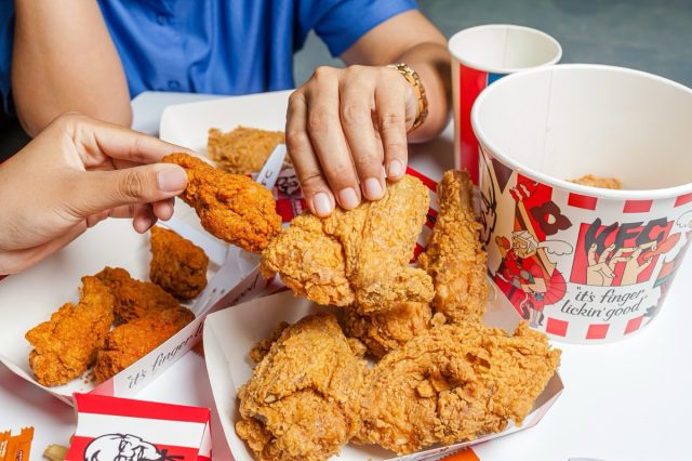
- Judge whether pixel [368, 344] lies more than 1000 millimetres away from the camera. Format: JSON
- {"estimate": false}
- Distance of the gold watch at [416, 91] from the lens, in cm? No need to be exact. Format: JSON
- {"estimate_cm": 73}
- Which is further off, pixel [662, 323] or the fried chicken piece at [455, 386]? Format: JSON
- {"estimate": "pixel [662, 323]"}
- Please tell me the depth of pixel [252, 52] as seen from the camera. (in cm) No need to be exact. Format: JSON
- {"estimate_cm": 96}
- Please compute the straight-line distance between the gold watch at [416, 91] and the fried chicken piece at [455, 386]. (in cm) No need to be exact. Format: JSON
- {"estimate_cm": 26}
